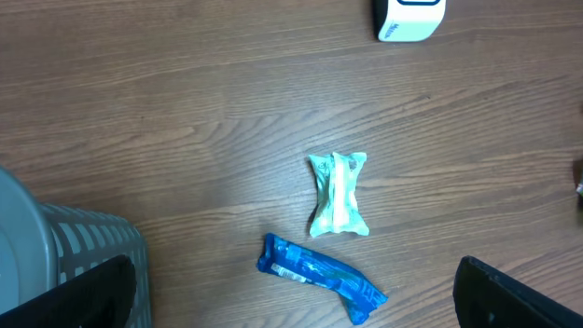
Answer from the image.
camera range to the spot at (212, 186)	44 centimetres
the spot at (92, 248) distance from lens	24 centimetres
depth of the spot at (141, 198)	42 centimetres
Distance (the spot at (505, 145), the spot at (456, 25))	22 centimetres
